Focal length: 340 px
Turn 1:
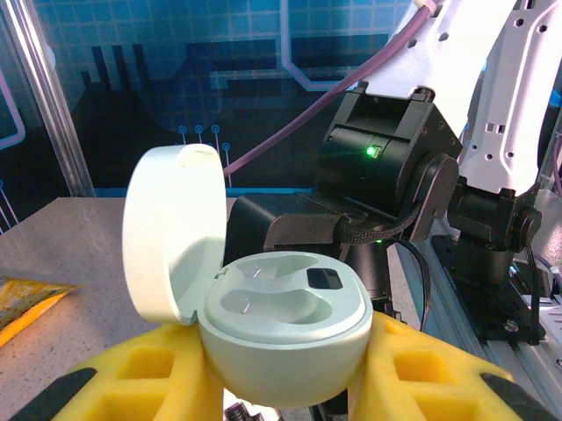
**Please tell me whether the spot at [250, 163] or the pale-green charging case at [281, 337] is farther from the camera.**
spot at [250, 163]

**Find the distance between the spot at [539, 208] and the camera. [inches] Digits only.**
24.1

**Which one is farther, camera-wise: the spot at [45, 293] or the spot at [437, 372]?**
spot at [45, 293]

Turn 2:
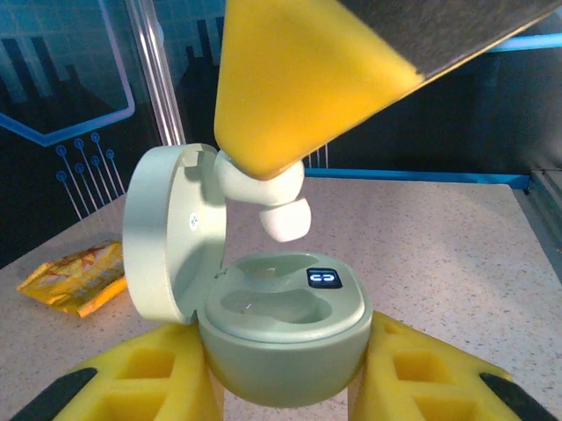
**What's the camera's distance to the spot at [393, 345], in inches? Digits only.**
2.7

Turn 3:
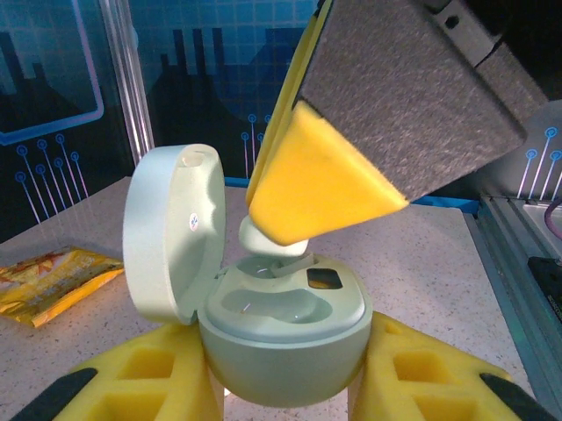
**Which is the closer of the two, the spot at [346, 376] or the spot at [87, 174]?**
spot at [346, 376]

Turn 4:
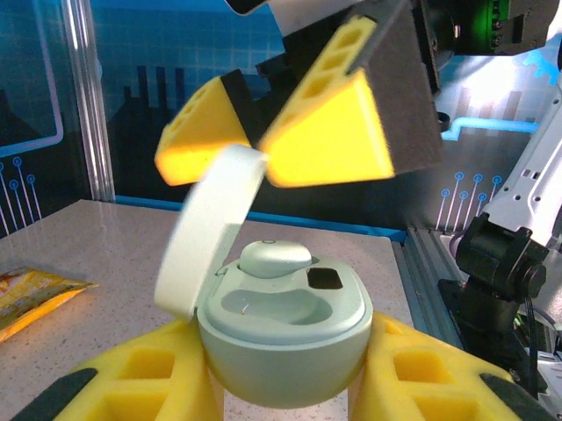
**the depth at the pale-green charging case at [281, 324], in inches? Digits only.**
2.5

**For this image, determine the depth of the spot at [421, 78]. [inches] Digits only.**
4.4

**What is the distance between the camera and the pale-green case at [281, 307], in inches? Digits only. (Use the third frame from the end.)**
2.8

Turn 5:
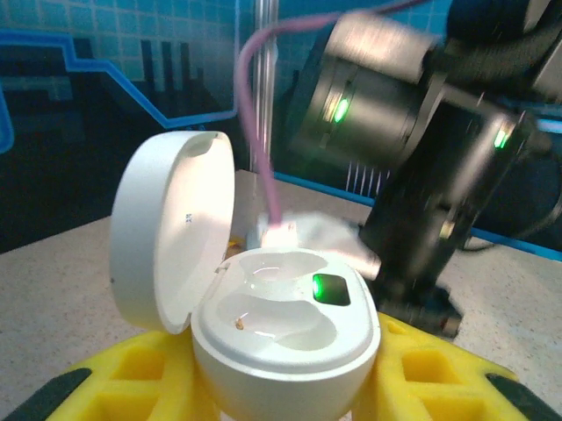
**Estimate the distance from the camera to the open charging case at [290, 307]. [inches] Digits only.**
2.8

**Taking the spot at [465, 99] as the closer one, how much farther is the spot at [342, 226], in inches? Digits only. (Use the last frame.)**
2.4

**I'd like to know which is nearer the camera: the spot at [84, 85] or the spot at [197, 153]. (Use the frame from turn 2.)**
spot at [197, 153]

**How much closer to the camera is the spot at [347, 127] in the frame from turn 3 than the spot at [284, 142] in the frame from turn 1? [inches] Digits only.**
25.3

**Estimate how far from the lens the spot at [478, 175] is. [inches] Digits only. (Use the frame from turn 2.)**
24.4

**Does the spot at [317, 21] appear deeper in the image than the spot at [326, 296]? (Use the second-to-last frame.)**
yes

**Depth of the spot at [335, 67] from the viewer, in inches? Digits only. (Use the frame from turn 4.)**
4.4

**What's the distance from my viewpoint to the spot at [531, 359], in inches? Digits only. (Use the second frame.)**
11.0

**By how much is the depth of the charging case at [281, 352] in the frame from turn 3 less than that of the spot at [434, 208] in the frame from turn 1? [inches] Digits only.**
5.6

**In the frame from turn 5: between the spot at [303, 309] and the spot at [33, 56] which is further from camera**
spot at [33, 56]

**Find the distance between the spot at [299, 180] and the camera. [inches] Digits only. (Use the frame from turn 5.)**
35.1

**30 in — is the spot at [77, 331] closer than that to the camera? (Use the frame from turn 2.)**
yes

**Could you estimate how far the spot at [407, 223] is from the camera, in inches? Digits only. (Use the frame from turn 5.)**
7.7

